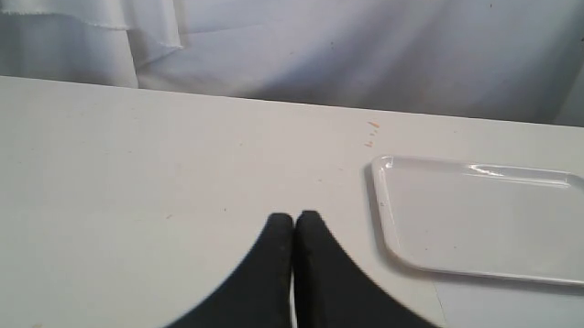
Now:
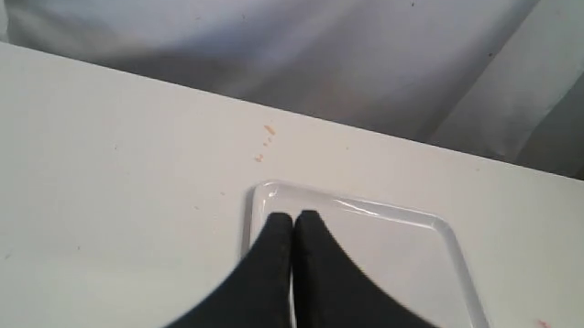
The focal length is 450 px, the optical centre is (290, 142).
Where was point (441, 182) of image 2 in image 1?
[564, 149]
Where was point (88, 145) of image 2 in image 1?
[218, 144]
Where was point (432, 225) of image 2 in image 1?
[565, 181]
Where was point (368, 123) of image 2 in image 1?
hidden
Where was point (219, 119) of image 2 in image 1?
[325, 120]
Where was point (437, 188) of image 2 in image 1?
[562, 153]
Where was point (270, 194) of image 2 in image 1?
[387, 165]
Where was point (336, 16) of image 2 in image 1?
[417, 27]
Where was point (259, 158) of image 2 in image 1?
[369, 144]
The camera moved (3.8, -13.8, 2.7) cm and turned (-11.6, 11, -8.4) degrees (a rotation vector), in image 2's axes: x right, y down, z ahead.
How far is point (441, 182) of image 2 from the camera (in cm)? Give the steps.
In image 1: (564, 149)
Lens distortion: small
With the camera's turn undone = (564, 149) rotated by (11.6, -11, 8.4) degrees = (461, 92)
Shift in y = 92 − 182 = -90 px
Pixels from centre = 92 − 142 = -50 px
Depth = (focal length × move down − pixels from centre × move ahead) ÷ shift = (450 × (-13.8) − (-50) × 2.7) ÷ (-90) = (-6210 − (-135)) ÷ (-90) = -6075 ÷ (-90) = 67.5 cm
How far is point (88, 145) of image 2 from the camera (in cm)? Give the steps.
In image 1: (218, 144)
Lens distortion: small
With the camera's turn undone = (218, 144) rotated by (11.6, -11, 8.4) degrees = (130, 31)
Shift in y = 31 − 145 = -114 px
Pixels from centre = 31 − 142 = -111 px
Depth = (focal length × move down − pixels from centre × move ahead) ÷ shift = (450 × (-13.8) − (-111) × 2.7) ÷ (-114) = (-6210 − (-299.7)) ÷ (-114) = -5910.3 ÷ (-114) = 51.8 cm
